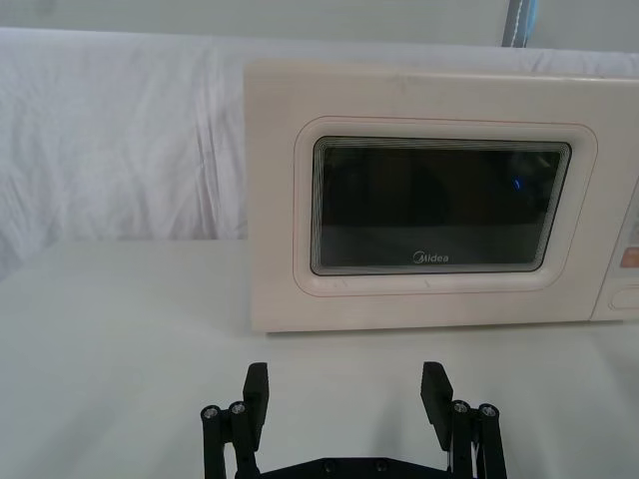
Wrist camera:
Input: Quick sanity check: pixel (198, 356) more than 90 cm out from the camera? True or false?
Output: false
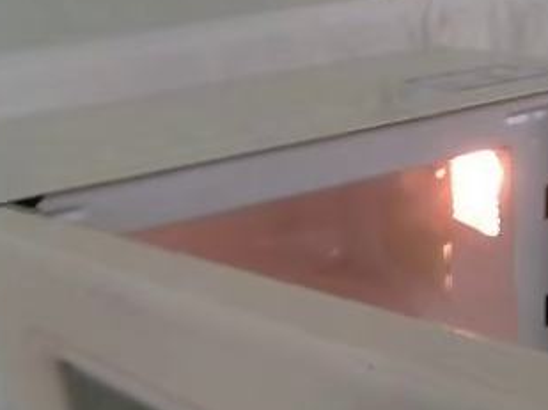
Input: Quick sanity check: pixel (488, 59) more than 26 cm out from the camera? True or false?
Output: true
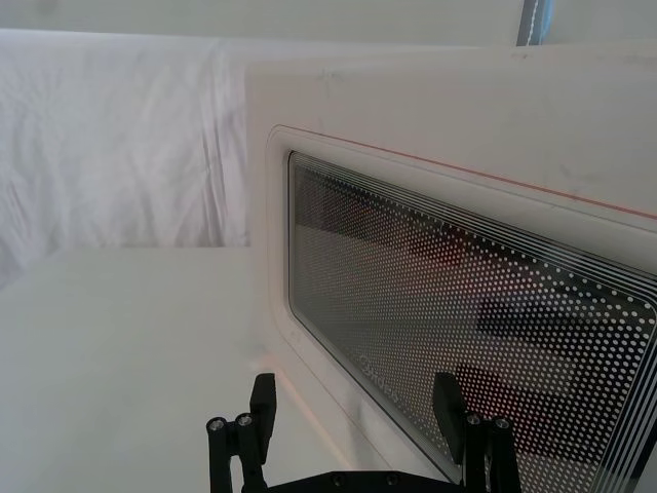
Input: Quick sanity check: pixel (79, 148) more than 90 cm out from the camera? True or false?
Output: false
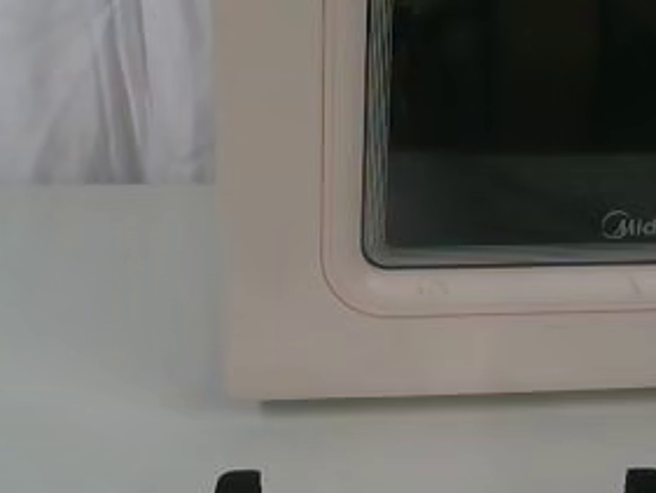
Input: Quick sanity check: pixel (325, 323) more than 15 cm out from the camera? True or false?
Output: true
